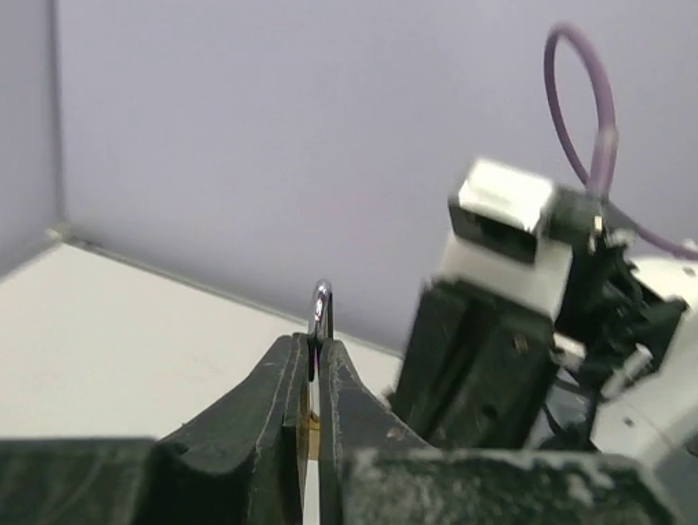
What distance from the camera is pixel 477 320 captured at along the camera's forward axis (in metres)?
0.250

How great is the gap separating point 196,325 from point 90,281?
17.2 cm

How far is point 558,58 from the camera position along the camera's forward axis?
618 mm

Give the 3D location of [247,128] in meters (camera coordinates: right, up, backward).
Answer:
(-0.139, 0.182, -0.740)

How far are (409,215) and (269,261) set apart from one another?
0.231 metres

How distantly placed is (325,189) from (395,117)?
0.139 metres

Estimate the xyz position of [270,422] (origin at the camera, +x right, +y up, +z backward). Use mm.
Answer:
(-12, -25, -84)

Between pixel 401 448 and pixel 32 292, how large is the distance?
76.4 centimetres

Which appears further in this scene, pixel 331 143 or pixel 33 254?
pixel 33 254

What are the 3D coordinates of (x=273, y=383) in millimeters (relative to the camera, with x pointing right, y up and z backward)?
(-15, -23, -103)

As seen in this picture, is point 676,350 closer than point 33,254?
Yes

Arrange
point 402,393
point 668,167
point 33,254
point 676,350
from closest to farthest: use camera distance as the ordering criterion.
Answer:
point 402,393 < point 676,350 < point 668,167 < point 33,254

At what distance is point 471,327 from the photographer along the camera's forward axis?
25.0 centimetres

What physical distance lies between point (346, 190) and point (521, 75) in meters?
0.261

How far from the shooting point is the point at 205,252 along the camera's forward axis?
85.0 cm

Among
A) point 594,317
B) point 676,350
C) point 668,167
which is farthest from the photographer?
point 668,167

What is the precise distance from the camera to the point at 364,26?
2.128ft

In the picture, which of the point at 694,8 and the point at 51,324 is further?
the point at 51,324

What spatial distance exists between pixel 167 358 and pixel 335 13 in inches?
18.38

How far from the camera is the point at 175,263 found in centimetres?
87.5

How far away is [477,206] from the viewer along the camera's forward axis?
0.753ft

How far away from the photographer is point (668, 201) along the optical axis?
0.663 meters

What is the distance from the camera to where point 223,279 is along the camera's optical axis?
2.841ft
